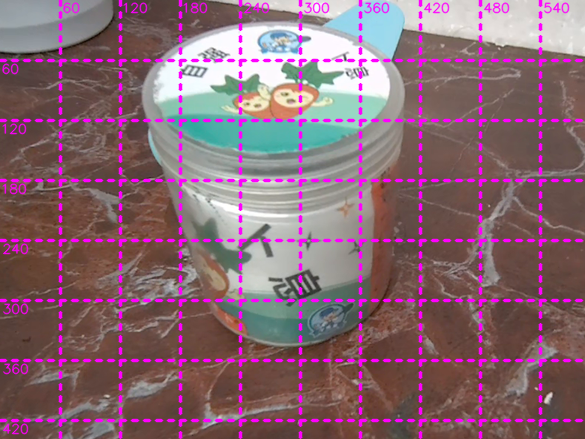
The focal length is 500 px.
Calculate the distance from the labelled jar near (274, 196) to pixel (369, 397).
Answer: About 8.3 cm apart.
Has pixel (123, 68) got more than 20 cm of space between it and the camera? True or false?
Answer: true
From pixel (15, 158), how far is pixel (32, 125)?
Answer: ~2.8 cm
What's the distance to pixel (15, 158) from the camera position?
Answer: I'd estimate 30.9 cm.
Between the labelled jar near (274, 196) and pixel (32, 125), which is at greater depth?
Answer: I think pixel (32, 125).
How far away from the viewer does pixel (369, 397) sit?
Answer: 18.5 cm, roughly.
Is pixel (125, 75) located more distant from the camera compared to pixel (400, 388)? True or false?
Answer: true
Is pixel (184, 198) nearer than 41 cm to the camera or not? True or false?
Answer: true
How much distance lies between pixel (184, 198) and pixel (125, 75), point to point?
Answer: About 21.3 cm.
